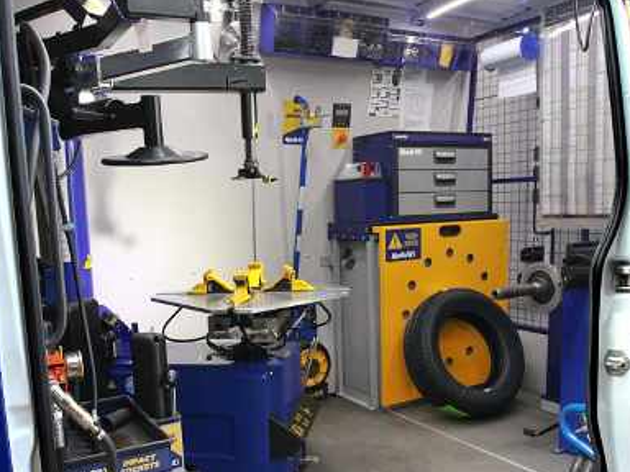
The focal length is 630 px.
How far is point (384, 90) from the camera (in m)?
4.863
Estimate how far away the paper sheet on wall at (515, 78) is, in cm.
389.1
